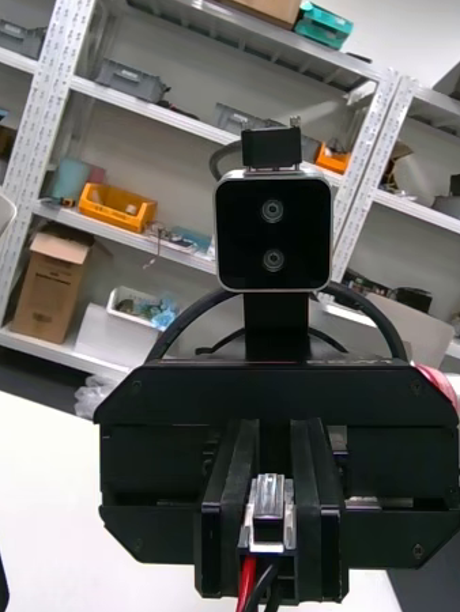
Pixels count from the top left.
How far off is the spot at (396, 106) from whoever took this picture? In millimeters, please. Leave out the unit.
2399
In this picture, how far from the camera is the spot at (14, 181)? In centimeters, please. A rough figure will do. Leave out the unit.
235
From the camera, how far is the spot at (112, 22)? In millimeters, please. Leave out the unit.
2546
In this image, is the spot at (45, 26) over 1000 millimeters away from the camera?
yes
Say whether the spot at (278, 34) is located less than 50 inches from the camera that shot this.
no
